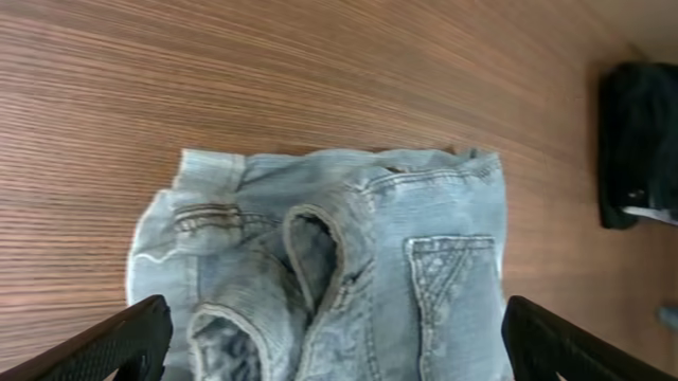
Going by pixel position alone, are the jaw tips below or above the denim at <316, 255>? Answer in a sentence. In the image, the jaw tips are below the denim at <316, 255>.
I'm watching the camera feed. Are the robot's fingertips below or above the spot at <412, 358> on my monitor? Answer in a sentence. In the 2D image, the robot's fingertips are above the spot at <412, 358>.
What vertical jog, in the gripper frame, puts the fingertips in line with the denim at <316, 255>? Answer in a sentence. Move 23mm down.
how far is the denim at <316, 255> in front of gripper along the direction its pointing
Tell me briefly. 57mm.
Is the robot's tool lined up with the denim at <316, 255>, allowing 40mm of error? Yes.
